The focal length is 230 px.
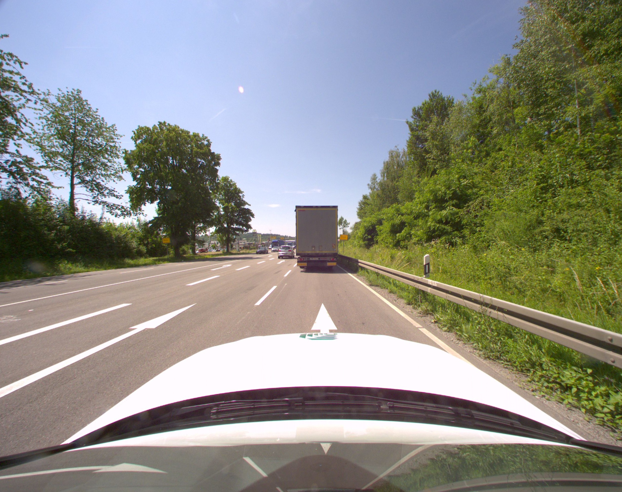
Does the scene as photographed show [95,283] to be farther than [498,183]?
No

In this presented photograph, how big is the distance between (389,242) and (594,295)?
59.6ft

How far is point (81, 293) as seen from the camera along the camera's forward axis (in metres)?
7.91

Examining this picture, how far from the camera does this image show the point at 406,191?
22.0m

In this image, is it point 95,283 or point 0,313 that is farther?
point 95,283

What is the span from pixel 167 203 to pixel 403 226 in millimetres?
27237

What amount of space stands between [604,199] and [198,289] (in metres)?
12.8

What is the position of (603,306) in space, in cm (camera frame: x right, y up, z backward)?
(539, -114, -435)

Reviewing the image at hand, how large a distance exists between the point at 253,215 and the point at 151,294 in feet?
167

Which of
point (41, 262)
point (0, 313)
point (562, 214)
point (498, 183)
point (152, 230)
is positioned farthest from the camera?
point (152, 230)

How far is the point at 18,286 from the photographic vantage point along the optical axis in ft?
32.7

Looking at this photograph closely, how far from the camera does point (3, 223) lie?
16007mm

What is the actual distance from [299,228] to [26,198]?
18.7 meters

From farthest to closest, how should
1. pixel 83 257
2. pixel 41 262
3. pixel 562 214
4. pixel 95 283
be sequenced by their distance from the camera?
pixel 83 257 > pixel 41 262 > pixel 95 283 > pixel 562 214

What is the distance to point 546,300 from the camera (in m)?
5.37

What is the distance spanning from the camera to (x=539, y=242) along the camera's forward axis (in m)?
7.75

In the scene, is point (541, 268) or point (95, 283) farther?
point (95, 283)

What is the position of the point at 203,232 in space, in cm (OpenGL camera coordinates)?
(-2688, 293, -5572)

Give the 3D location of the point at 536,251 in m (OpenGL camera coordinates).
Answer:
(6.59, -0.20, -6.94)

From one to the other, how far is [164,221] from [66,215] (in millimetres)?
10414

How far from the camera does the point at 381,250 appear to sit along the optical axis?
68.6ft

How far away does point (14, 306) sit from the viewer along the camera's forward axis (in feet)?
20.4

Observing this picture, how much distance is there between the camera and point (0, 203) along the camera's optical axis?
16.5 meters
